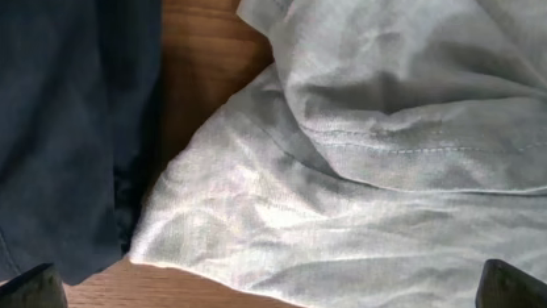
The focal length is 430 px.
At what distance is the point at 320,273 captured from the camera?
0.189 meters

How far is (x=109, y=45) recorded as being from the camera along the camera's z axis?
14.6 cm

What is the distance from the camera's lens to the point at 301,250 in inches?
7.22

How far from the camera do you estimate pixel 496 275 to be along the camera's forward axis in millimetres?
89

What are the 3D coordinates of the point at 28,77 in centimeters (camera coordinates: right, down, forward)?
(-7.7, -2.4, 13.2)

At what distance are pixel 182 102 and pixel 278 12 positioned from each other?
0.055m

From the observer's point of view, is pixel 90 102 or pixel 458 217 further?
pixel 458 217

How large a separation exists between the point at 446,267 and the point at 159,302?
0.135 metres

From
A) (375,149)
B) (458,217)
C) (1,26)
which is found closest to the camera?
(1,26)

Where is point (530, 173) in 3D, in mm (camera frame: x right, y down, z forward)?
(100, 7, 165)

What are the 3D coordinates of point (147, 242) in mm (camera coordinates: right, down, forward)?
(-49, 34, 168)

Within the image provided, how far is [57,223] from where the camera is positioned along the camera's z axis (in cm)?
14.3

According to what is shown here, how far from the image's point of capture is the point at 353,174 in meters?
0.153

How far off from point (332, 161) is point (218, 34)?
68 mm

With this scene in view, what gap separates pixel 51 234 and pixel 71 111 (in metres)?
0.042

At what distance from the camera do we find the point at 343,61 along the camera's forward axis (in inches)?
5.83

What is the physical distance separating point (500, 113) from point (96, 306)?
20.2 centimetres

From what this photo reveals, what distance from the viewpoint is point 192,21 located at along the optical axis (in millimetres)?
167

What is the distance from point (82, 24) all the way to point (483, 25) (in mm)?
146

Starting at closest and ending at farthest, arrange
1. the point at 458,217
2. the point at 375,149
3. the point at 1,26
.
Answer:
the point at 1,26 → the point at 375,149 → the point at 458,217

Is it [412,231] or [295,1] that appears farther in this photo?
[412,231]

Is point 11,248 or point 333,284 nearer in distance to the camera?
point 11,248

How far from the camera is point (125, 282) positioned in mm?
206
